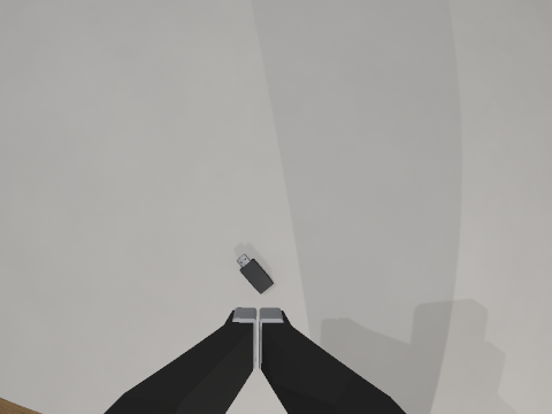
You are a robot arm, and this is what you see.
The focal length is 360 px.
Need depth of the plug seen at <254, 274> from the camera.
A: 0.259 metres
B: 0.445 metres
A
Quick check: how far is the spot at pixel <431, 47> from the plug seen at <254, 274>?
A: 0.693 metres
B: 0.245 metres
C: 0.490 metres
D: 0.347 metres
B
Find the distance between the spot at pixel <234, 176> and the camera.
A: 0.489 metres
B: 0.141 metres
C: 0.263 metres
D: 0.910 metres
C
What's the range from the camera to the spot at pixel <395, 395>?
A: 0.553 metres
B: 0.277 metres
B
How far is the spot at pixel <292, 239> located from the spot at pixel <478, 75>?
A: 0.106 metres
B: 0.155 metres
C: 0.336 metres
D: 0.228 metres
D
